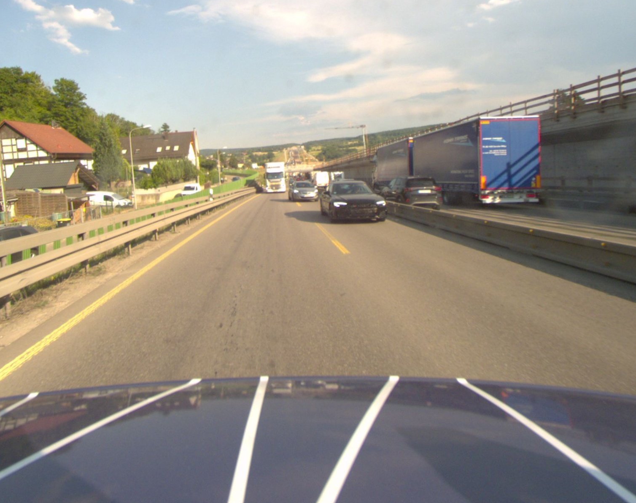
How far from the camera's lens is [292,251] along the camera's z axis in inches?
351

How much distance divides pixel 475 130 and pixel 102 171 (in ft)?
114

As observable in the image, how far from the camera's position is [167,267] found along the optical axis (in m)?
7.34

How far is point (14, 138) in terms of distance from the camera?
3654cm

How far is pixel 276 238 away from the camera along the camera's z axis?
35.7 feet

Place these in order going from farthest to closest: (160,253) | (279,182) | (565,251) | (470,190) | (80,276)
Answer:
1. (279,182)
2. (470,190)
3. (160,253)
4. (565,251)
5. (80,276)

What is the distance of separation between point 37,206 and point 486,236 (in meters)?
27.9

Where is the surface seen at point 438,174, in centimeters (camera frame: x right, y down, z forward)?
(620, -418, 2105)

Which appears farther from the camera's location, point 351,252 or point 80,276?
point 351,252

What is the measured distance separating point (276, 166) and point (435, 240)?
1607 inches

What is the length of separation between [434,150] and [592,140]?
758cm

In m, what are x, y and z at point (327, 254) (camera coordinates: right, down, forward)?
(0.13, 0.03, 8.63)

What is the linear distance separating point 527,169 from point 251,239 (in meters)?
12.6

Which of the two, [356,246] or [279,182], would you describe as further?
[279,182]

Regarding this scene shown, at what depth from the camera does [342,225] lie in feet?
44.3

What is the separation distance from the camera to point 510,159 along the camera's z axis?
16.7 metres

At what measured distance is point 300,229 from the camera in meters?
12.6

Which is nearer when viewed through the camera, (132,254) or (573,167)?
(132,254)

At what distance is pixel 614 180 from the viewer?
18592 millimetres

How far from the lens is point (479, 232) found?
9493 mm

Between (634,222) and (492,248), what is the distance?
7.82m

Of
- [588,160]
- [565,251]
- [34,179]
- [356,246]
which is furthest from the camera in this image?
[34,179]

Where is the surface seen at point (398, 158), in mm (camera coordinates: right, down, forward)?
(5433, -6594, 27376)
